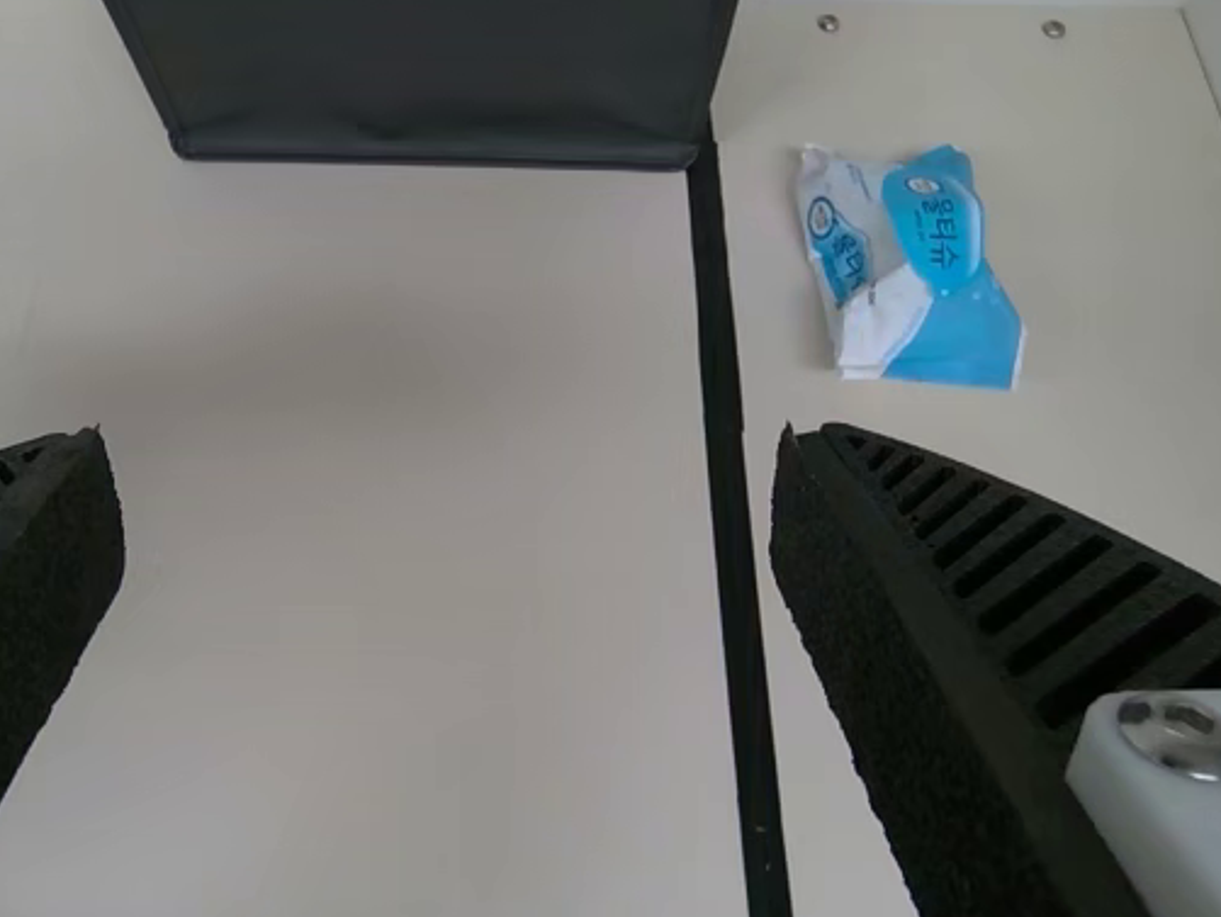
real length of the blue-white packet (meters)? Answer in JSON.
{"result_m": 0.111}
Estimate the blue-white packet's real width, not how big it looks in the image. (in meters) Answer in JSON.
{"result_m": 0.078}
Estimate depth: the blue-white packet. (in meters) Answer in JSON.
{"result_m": 0.449}
